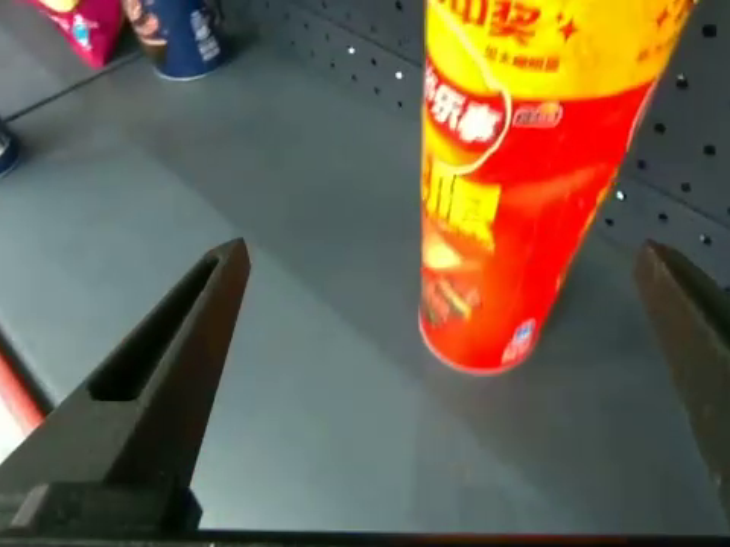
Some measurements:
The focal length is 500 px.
Query: Distance from the red can near (523, 196) to point (26, 395), in mm? Reply in plain English.
Result: roughly 278 mm
Query: Does the camera see point (73, 499) at a greater distance than the red can near (523, 196)? Reply YES or NO.
Result: NO.
Query: Tell me how far into the scene point (511, 137) sits, measured from the camera. Report lengths in mm. Reply in plain English.
Result: That's 130 mm.
Query: I'd like the distance from the camera to point (371, 202). Report lengths in mm. Reply in plain English.
Result: Its depth is about 342 mm.
